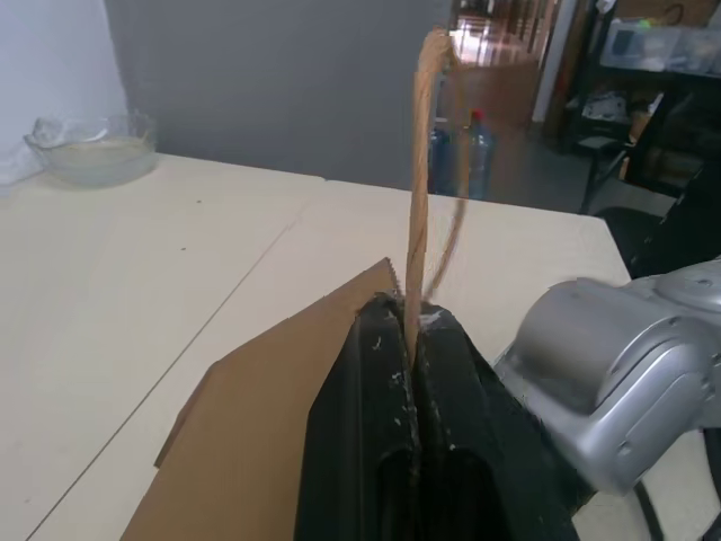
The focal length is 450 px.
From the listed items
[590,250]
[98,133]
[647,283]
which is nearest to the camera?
[647,283]

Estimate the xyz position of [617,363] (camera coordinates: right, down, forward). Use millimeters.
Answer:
(90, 32, 152)

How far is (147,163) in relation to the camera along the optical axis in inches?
25.01

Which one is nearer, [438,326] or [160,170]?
[438,326]

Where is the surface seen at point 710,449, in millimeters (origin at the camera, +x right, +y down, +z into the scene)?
(229, 115, 286)

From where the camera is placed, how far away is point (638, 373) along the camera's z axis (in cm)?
15.4

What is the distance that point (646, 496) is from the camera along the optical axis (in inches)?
10.43

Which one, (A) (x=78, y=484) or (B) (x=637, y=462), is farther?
(A) (x=78, y=484)

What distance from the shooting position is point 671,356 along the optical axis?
6.07 inches

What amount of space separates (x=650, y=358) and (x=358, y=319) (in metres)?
0.13

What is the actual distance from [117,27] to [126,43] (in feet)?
0.08

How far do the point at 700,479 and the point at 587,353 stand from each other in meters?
0.20

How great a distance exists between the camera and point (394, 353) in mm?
71

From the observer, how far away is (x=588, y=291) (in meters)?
0.18

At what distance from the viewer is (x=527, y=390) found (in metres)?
0.18

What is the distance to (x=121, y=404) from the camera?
309mm

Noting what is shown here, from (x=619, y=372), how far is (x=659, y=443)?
0.112 feet

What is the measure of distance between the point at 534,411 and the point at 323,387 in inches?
5.04

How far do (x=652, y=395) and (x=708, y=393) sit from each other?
2.9 cm

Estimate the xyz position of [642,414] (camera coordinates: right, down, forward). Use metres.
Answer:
(0.100, 0.050, 0.154)

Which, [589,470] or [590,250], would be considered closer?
[589,470]

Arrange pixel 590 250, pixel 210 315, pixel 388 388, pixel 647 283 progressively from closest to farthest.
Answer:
pixel 388 388 → pixel 647 283 → pixel 210 315 → pixel 590 250

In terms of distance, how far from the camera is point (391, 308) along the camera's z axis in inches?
3.28
